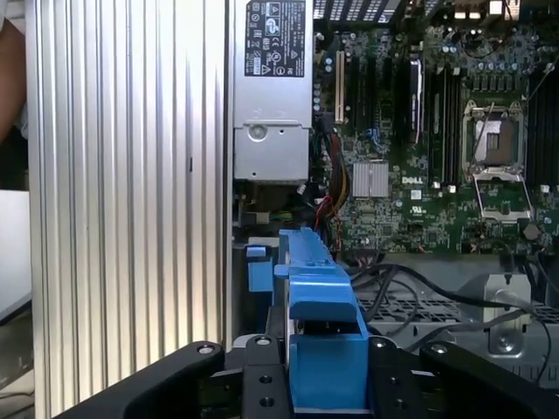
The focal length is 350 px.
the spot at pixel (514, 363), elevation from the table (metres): 0.105
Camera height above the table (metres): 0.460
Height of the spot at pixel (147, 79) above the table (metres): 0.000
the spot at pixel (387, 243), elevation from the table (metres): 0.024
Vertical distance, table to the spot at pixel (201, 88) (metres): 0.000
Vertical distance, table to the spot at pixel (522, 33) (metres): 0.030
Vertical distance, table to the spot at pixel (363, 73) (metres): 0.030
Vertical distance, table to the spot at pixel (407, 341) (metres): 0.102
